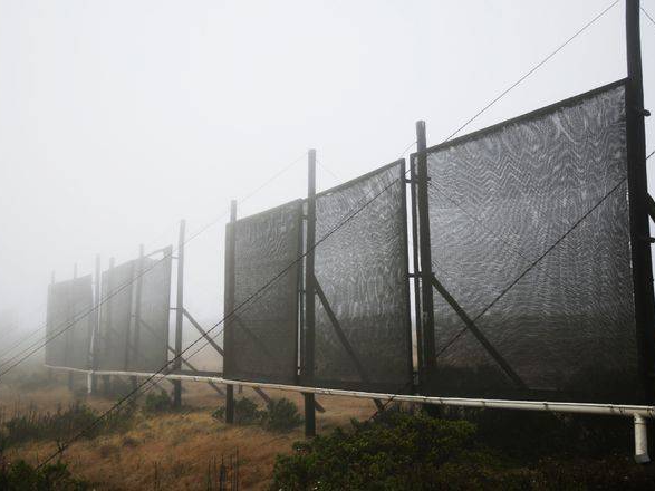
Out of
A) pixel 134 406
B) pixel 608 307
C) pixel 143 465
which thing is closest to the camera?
pixel 608 307

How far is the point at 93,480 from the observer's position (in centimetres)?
698

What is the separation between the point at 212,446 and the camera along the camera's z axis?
8116 mm

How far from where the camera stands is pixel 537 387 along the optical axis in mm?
4792

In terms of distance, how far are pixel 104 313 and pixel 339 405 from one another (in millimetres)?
11468

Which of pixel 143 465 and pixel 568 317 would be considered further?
pixel 143 465

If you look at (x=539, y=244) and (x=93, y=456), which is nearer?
(x=539, y=244)

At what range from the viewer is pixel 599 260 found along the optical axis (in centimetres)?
445

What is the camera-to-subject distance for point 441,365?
565cm

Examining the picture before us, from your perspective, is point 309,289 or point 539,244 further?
point 309,289

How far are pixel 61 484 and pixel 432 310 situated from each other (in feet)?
18.3

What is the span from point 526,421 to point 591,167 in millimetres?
3092

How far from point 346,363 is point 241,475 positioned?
2.21 meters

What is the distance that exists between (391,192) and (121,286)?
545 inches

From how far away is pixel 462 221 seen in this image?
18.5 feet

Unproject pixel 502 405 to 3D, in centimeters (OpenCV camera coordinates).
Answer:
(184, 168, 477)

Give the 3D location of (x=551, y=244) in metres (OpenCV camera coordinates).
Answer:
(2.37, -0.01, 4.81)

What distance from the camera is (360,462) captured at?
16.3 feet

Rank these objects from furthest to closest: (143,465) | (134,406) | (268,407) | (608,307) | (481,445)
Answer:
(134,406)
(268,407)
(143,465)
(481,445)
(608,307)

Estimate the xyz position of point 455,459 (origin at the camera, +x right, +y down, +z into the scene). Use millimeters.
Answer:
(1373, 2290, 4854)

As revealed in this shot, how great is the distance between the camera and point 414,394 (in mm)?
5970

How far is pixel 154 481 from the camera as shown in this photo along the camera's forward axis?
6597 mm

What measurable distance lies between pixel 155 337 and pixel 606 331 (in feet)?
42.1
